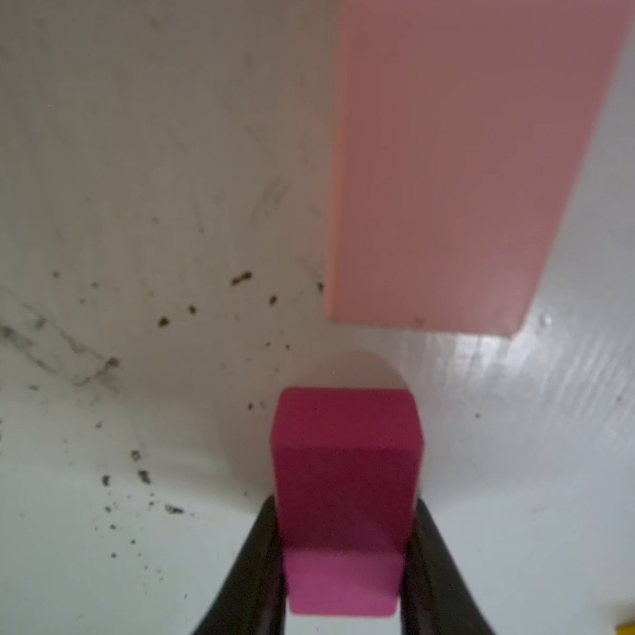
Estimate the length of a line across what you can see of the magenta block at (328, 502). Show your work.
Real size ~ 2.8 cm
Endpoints: (276, 501), (415, 504)
Size in pixels = sqrt((415 - 276)**2 + (504 - 501)**2) = 139 px
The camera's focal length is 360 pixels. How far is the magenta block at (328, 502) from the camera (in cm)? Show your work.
Distance = focal length * real size / size in pixels = 360 * 2.8 / 139 = 7.3 cm
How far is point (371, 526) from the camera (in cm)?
7.6
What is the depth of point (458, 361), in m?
0.07
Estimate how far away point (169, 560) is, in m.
0.11
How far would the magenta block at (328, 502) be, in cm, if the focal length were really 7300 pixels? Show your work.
Distance = focal length * real size / size in pixels = 7300 * 2.8 / 139 = 147.1 cm
